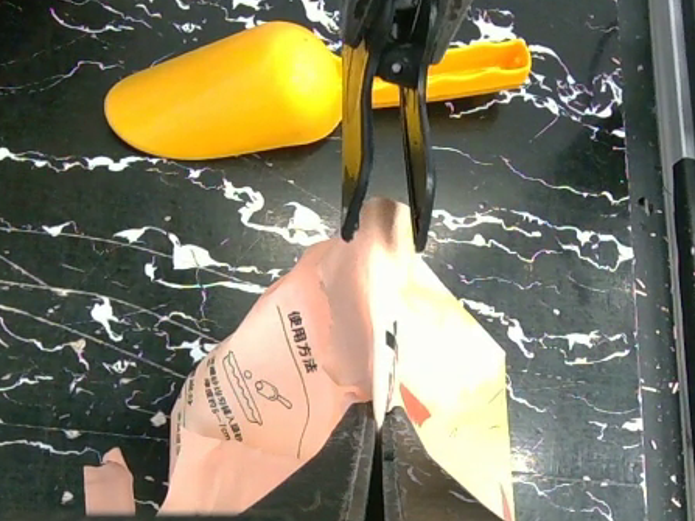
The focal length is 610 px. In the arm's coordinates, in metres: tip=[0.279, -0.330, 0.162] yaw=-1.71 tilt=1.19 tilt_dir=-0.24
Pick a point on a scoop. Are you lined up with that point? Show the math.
Scoop: at (260, 89)
Where the gripper would land, going straight down: (302, 476)
Gap right in the picture ≈ -0.036 m
Gap up in the picture ≈ 0.179 m
Picture right, in the arm's axes = (cos(yaw), sin(yaw)) = (cos(-1.71), sin(-1.71)) = (-0.139, -0.990)
Picture up, in the arm's axes = (-sin(yaw), cos(yaw)) = (0.990, -0.139)
Move = gap right × picture right + gap up × picture up = -0.036 × (-0.139, -0.990) + 0.179 × (0.990, -0.139) = (0.182, 0.011) m
Target = tip + move = (0.279, -0.330) + (0.182, 0.011) = (0.461, -0.319) m
Distance to move = √(0.182² + 0.011²) = 0.182 m
Lined up (within 0.02 m)? 0.182 ≥ 0.02, so no
